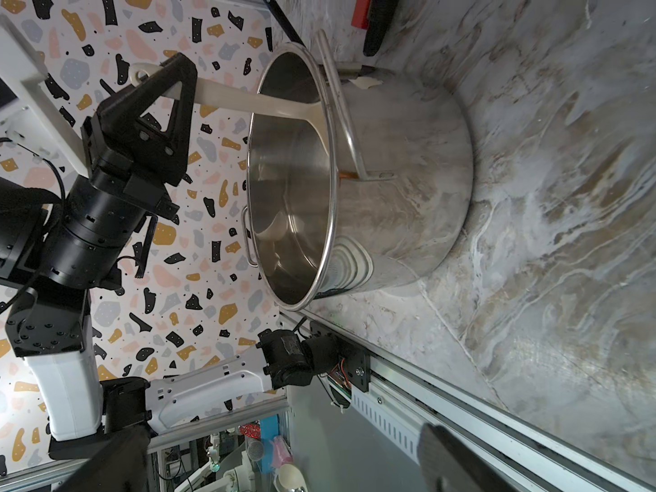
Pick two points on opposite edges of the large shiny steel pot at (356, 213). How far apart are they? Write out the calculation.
Actual size ≈ 28.7 cm
Edge pixels: (248, 166), (471, 183)
Size in pixels = √((471 − 248)² + (183 − 166)²) = 224 px
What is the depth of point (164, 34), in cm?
70.5
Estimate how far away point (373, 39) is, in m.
0.39
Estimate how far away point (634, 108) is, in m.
0.20
